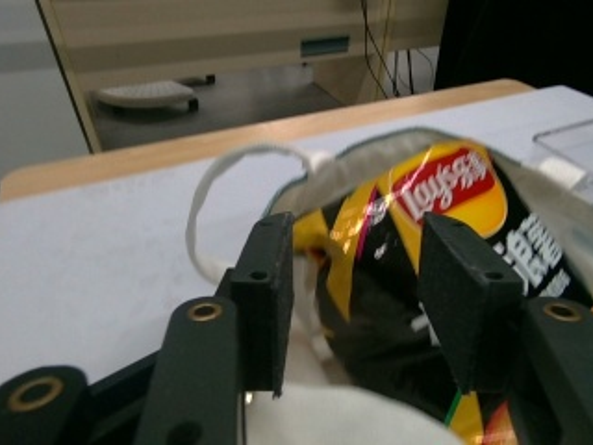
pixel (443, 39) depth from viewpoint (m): 1.403
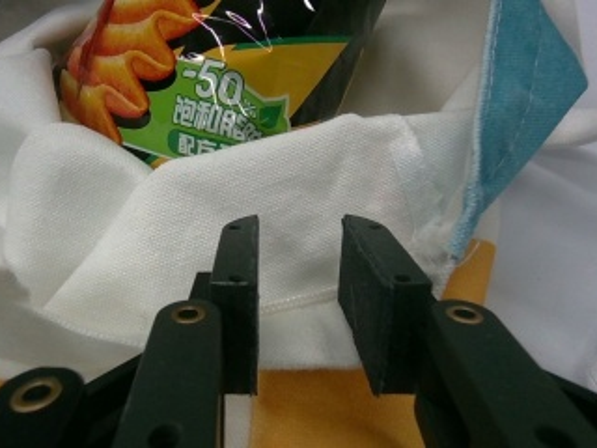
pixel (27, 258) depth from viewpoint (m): 0.118
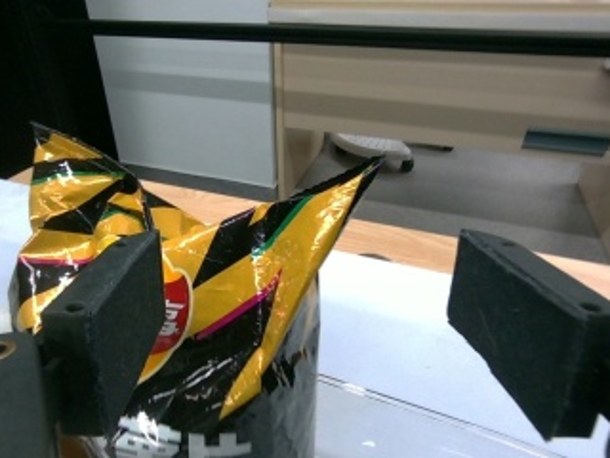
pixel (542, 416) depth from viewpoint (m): 0.075
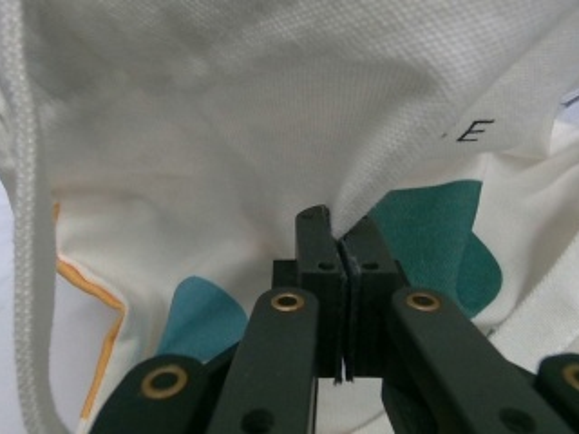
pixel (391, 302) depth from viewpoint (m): 0.073
